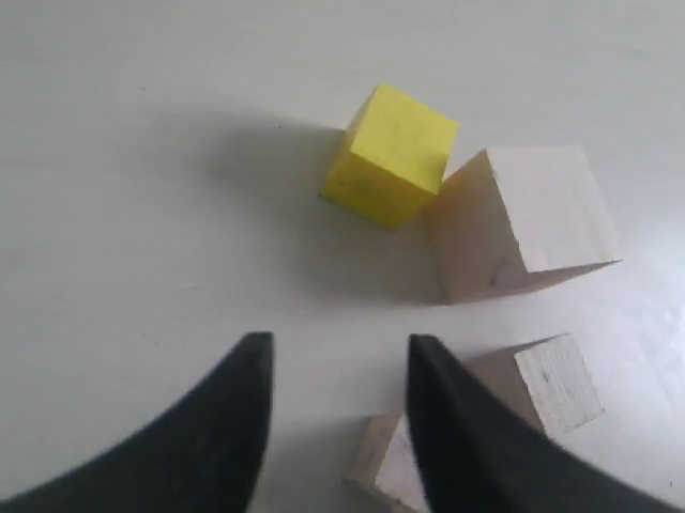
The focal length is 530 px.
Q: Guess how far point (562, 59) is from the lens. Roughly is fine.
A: Approximately 52 centimeters
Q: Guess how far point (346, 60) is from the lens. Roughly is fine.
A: Approximately 42 centimeters
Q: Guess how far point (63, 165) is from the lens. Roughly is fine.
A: Approximately 30 centimeters
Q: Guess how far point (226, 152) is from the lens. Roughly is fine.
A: Approximately 35 centimeters
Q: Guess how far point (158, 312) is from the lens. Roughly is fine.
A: Approximately 29 centimeters
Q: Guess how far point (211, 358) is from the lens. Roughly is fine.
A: Approximately 29 centimeters
